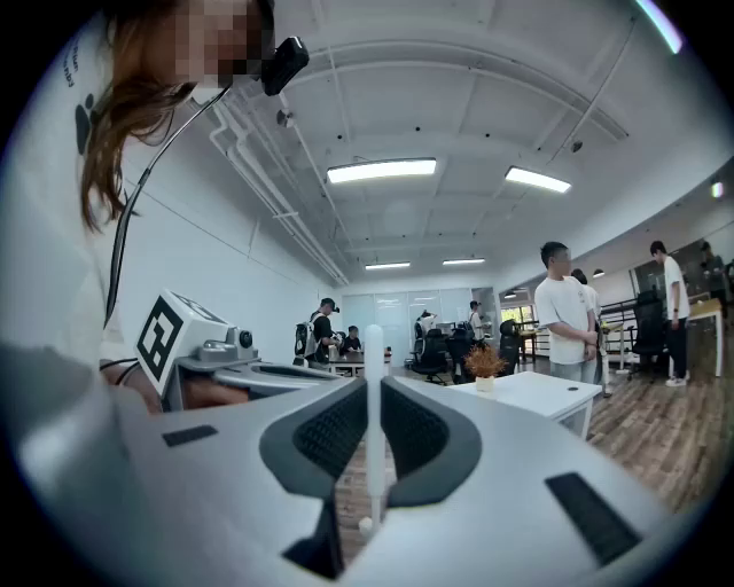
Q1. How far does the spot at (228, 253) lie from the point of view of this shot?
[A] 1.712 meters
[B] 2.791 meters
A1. A

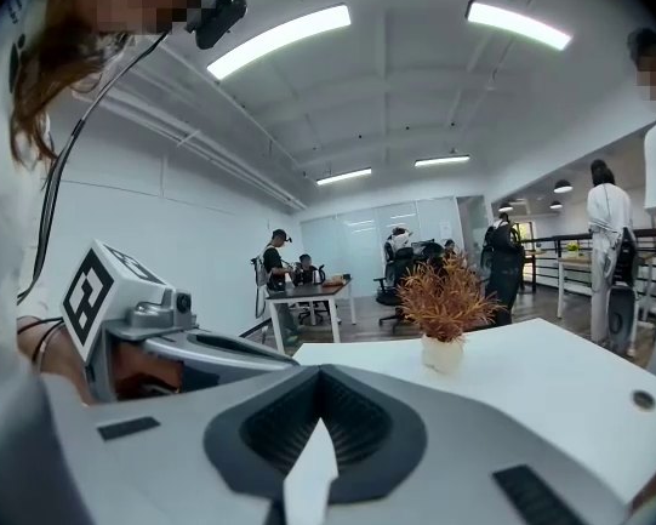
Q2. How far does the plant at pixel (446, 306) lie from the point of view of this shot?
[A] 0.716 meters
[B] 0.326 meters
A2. B

